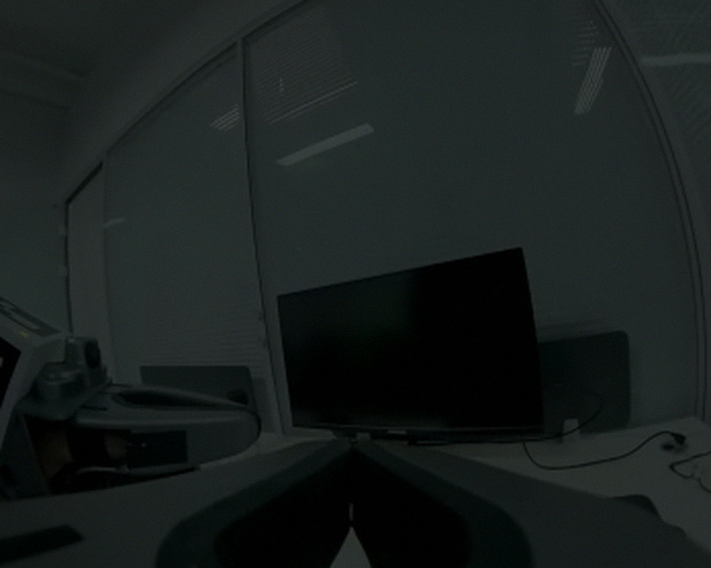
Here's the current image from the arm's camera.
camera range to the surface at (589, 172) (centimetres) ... 63
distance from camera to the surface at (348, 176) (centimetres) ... 90
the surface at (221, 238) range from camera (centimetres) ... 112
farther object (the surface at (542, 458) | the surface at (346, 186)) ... surface at (346, 186)
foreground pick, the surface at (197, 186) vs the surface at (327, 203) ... surface at (327, 203)
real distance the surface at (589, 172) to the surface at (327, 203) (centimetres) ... 72
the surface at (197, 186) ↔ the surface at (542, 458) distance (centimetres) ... 148
